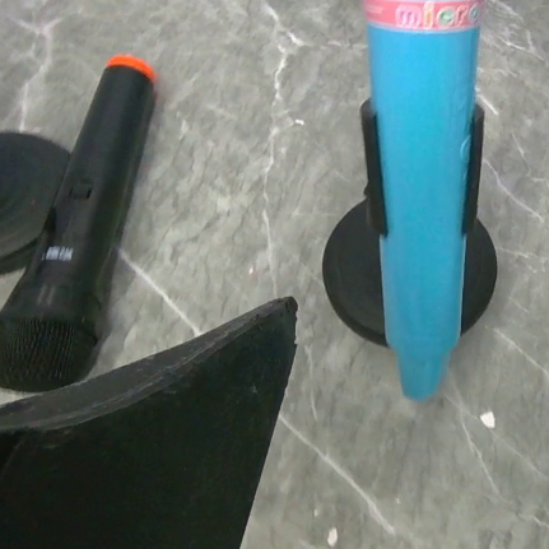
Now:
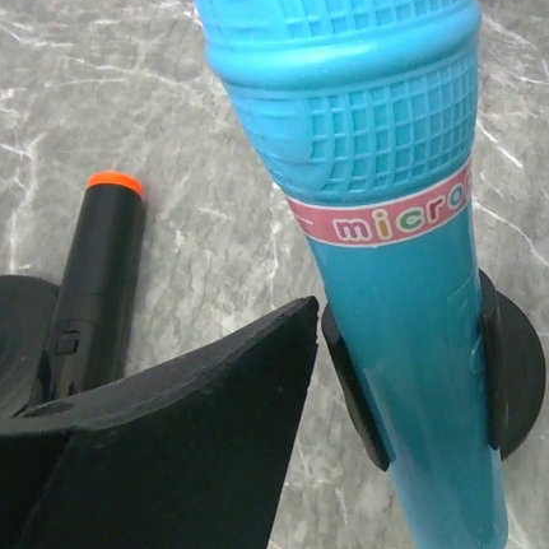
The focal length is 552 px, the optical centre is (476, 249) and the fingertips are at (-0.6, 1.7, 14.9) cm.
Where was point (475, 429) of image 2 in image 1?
[453, 214]
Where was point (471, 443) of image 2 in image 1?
[450, 225]
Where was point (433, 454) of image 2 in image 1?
[421, 224]
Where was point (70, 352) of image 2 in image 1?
[83, 197]
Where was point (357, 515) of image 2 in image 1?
[321, 368]
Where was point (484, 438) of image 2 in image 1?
[458, 224]
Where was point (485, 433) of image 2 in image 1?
[459, 220]
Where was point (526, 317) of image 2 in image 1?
[487, 233]
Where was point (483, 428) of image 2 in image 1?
[459, 215]
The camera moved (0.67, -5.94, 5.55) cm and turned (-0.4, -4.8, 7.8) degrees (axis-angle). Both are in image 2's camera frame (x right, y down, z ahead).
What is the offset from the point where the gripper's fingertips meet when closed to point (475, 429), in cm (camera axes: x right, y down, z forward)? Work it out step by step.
Match in image 1: (453, 214)
Lens distortion: small
Corrected for the turn = (453, 214) rotated by (0.4, 4.8, -7.8) degrees = (494, 210)
Disparity in y = 210 - 429 = -219 px
Pixels from centre = 210 - 249 = -39 px
Depth = (focal length × move down - pixels from centre × move ahead) / disparity = (552 × (-5.94) - (-39) × 5.55) / (-219) = (-3278.88 - (-216.45)) / (-219) = -3062.43 / (-219) = 14.0 cm
Right of the camera = (x - centre x) × depth / focal length = (475 - 476) × 14.0 / 552 = 0.0 cm
Down from the camera = (y - centre y) × depth / focal length = (429 - 249) × 14.0 / 552 = 4.6 cm
From the fingertips = (right, down, depth) - fingertips = (0.0, 4.6, 14.0) - (-0.6, 1.7, 14.9) = (0.6, 2.9, -0.9) cm
If I closed now, would that point be between the fingertips? maybe
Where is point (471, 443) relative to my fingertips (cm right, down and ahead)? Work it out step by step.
Match in image 1: (450, 225)
Lens distortion: small
Corrected for the turn = (450, 225) rotated by (0.4, 4.8, -7.8) degrees = (493, 222)
Disparity in y = 222 - 443 = -221 px
Pixels from centre = 222 - 249 = -27 px
Depth = (focal length × move down - pixels from centre × move ahead) / disparity = (552 × (-5.94) - (-27) × 5.55) / (-221) = (-3278.88 - (-149.85)) / (-221) = -3129.03 / (-221) = 14.2 cm
Right of the camera = (x - centre x) × depth / focal length = (471 - 476) × 14.2 / 552 = -0.1 cm
Down from the camera = (y - centre y) × depth / focal length = (443 - 249) × 14.2 / 552 = 5.0 cm
From the fingertips = (right, down, depth) - fingertips = (-0.1, 5.0, 14.2) - (-0.6, 1.7, 14.9) = (0.5, 3.3, -0.7) cm
If I closed now, would that point be between the fingertips? maybe
